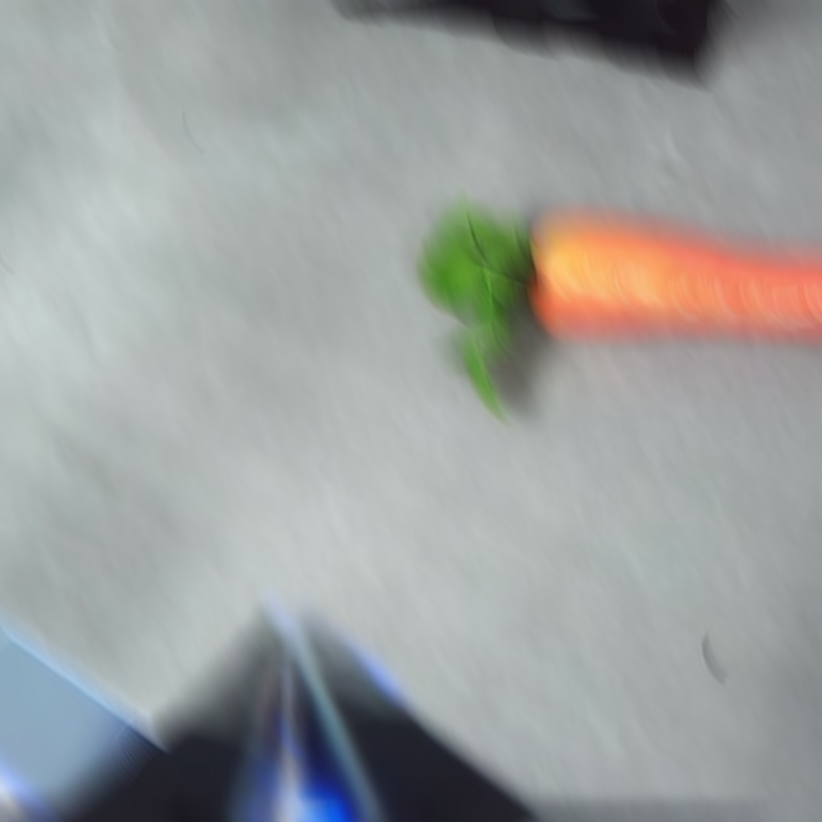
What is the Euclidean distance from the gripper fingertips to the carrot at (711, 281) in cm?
25.1 cm
